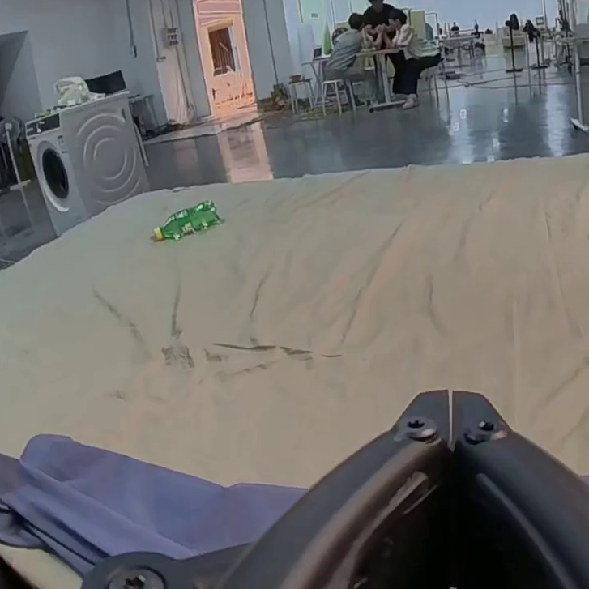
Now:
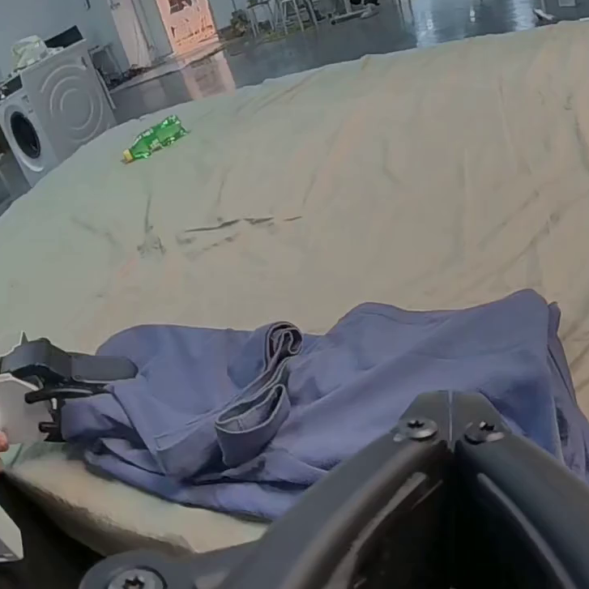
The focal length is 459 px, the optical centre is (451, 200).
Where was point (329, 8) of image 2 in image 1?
[369, 95]
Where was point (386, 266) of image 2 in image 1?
hidden
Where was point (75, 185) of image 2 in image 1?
[100, 254]
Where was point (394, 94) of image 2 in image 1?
[439, 219]
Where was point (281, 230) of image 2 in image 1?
[319, 367]
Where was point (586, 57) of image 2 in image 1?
out of view
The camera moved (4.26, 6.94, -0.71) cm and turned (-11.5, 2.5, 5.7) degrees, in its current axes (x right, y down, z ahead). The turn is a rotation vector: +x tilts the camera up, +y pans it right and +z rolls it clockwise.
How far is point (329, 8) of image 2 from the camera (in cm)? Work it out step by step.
Match in image 1: (369, 95)
Lens distortion: too large to triangulate
Depth: about 531.9 cm
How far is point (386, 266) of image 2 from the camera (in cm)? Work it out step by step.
Match in image 1: hidden, so can't triangulate
Depth: about 42.7 cm
